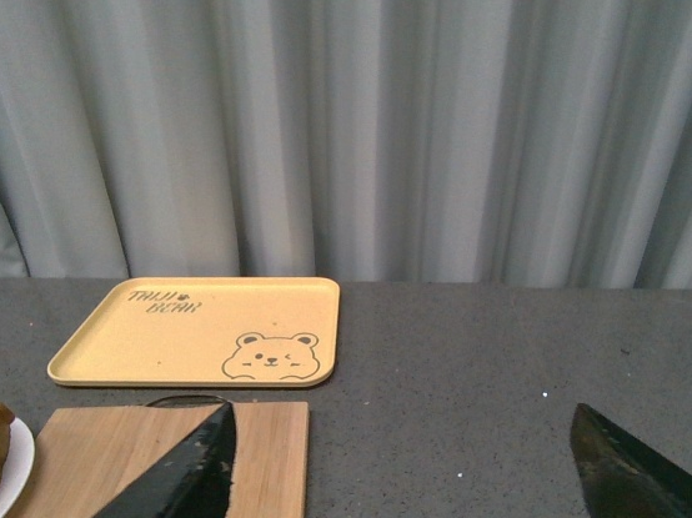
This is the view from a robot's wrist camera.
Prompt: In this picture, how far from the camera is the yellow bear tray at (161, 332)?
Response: 60.9 cm.

